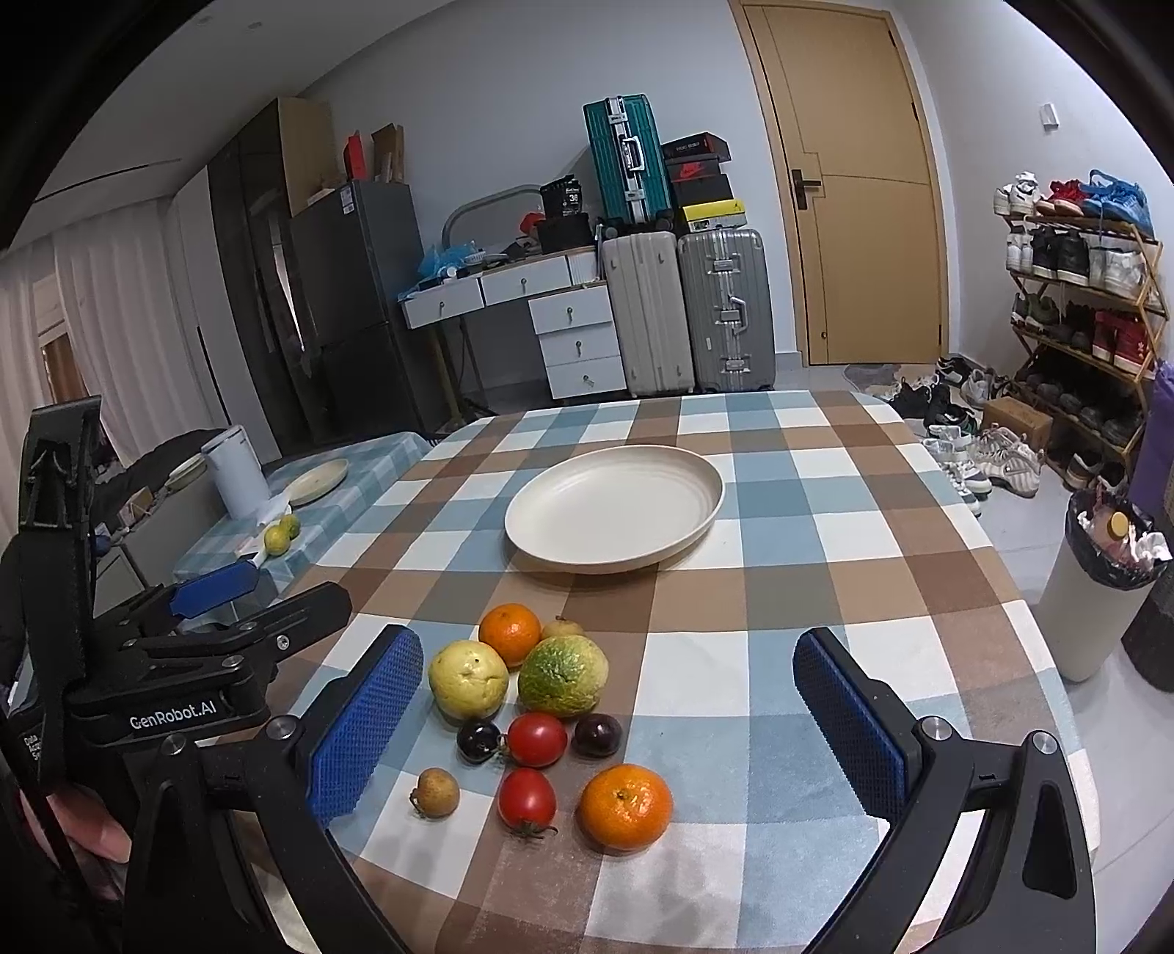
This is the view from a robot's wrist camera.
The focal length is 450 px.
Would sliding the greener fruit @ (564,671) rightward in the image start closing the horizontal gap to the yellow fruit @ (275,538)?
no
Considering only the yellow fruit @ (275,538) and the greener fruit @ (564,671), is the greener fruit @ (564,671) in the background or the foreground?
the foreground
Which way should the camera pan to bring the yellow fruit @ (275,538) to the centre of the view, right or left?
left
